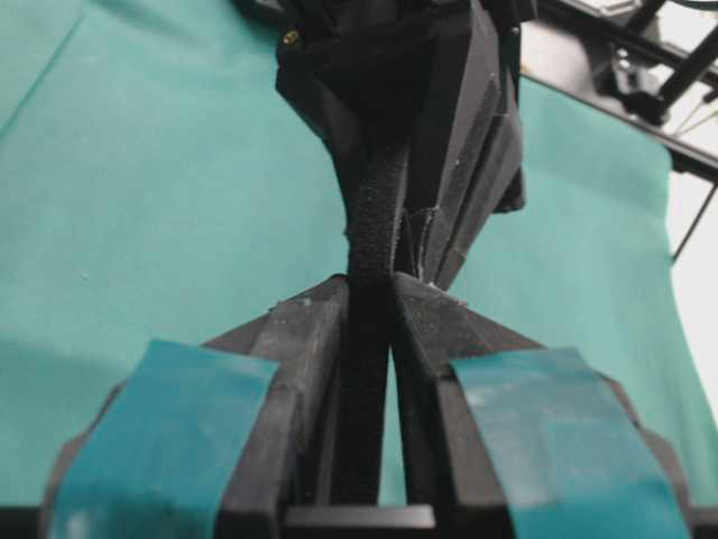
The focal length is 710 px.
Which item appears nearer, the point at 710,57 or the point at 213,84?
the point at 213,84

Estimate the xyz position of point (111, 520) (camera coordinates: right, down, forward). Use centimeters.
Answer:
(-2.0, 2.2, 6.2)

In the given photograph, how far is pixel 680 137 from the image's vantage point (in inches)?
27.44

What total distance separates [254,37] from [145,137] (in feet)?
0.46

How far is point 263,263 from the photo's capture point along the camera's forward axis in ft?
1.34

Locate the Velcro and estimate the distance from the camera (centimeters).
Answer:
(377, 212), 16.4 centimeters

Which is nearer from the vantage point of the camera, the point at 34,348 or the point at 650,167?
the point at 34,348

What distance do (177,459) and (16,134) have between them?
0.38 m

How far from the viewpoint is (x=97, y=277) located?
362 mm

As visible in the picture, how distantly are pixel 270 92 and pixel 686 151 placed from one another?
0.41 metres

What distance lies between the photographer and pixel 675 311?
52.5 cm

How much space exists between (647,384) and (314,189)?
25.3 cm

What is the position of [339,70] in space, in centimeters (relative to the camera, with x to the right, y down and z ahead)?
(-0.2, -5.7, 20.7)

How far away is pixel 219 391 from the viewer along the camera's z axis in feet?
0.26

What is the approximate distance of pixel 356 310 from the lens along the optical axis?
15.7 centimetres

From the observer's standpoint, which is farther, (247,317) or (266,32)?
(266,32)

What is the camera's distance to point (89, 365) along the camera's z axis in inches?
13.13

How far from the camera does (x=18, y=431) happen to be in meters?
0.30
